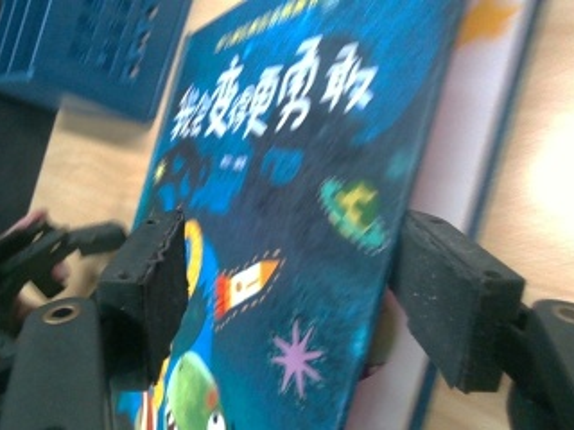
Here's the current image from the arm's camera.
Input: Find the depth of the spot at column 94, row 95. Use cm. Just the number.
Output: 26.4
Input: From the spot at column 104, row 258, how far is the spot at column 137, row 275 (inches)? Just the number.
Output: 10.8
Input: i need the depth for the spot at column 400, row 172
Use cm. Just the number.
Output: 10.0
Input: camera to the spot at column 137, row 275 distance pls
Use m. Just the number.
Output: 0.069
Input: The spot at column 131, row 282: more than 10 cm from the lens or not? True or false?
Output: False
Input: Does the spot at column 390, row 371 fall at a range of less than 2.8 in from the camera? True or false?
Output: False
